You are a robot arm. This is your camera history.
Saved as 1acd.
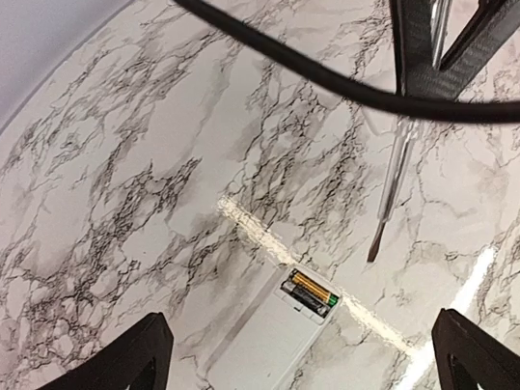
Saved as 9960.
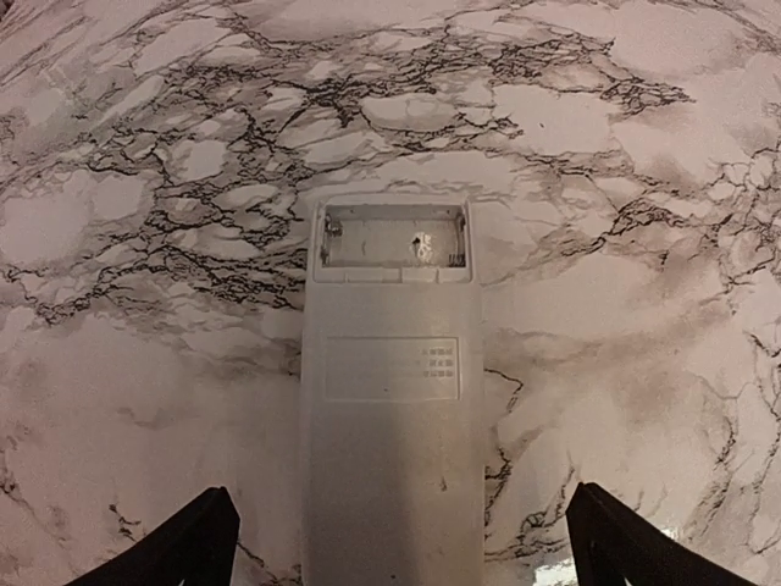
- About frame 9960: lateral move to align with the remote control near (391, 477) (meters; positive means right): -0.003
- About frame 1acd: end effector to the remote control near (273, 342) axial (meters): 0.094
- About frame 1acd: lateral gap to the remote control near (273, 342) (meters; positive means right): -0.021
